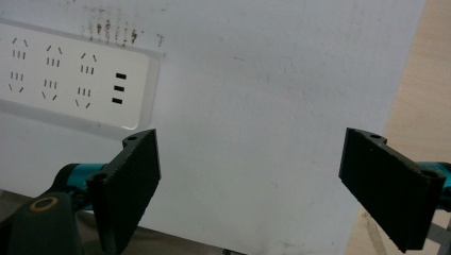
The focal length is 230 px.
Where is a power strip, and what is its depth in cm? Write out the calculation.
Location: (80, 79)
Opposite edges: (65, 113), (81, 41)
Size in pixels = √((81 - 65)² + (113 - 41)²) = 74 px
Physical size ≈ 8.5 cm
Depth = focal length · physical size / size in pixels = 230 · 8.5 / 74 = 26.4 cm
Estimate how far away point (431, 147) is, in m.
0.267
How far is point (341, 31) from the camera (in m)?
0.251
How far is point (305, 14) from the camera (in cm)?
25.3
